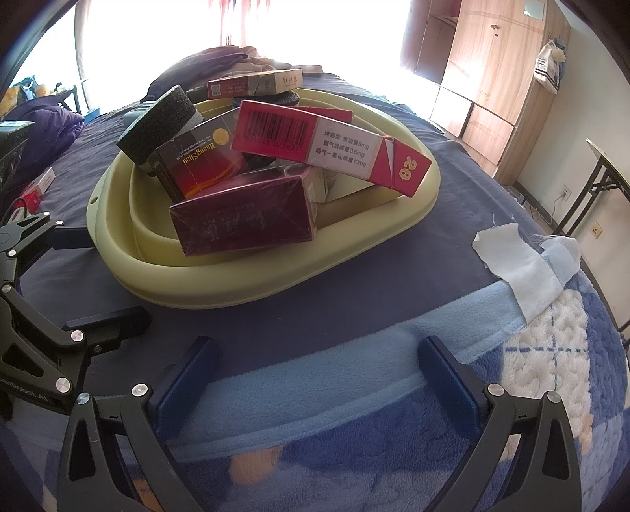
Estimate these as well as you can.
Of the point at (524,229) and the point at (469,276), which has the smaller depth? Return JSON.

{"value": "point at (469,276)"}

Quick one: depth of the point at (518,192), in centimeters? Return JSON.

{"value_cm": 143.5}

How far does the point at (322,247) lie from the point of view of this shot, in centimeters? Return JSON.

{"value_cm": 11.7}

Given the point at (409,338) and the point at (242,452), return the one closer to the camera. Return JSON.

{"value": "point at (242,452)"}

Need depth of the point at (283,434) from the camera. (Unit: centimeters) Return JSON.

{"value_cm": 10.3}

